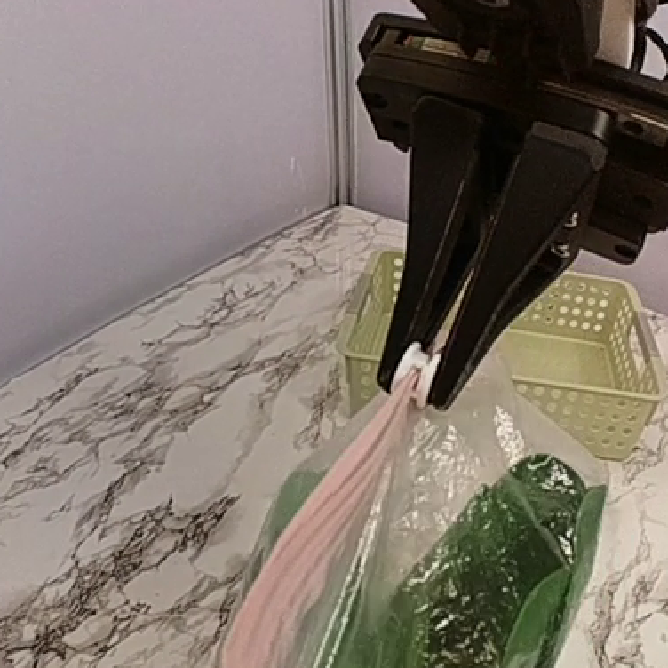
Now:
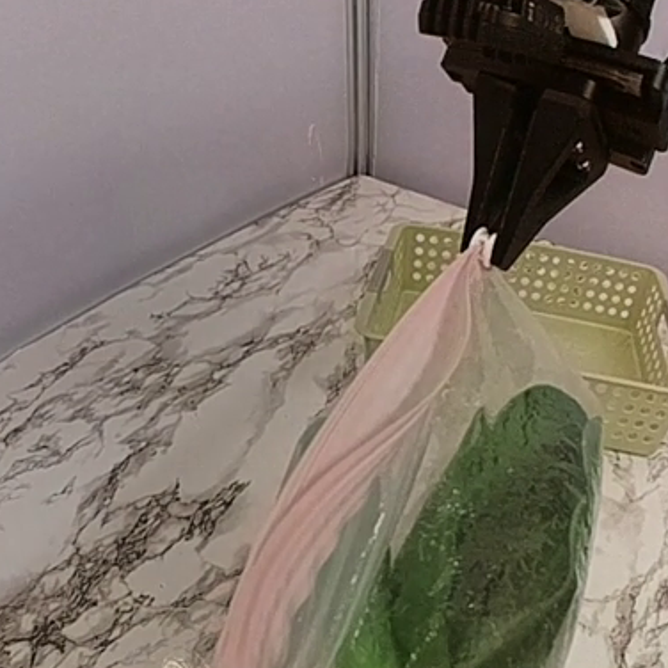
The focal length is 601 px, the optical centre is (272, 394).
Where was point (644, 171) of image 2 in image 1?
moved
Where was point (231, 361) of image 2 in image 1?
[220, 384]
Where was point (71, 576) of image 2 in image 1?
[71, 587]
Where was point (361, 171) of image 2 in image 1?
[343, 201]
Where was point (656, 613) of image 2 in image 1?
[634, 607]
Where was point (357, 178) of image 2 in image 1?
[339, 208]
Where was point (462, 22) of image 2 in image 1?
moved
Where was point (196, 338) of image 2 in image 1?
[186, 363]
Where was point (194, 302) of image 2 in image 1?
[183, 330]
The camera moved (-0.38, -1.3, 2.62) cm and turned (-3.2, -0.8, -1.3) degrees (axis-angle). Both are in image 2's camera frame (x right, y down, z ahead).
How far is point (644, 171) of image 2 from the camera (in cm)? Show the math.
In image 1: it moved, so can't triangulate
Depth by eye ~ 22.6 cm
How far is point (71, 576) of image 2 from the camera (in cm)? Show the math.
In image 1: (71, 587)
Lens distortion: too large to triangulate
Depth by eye ~ 41.4 cm
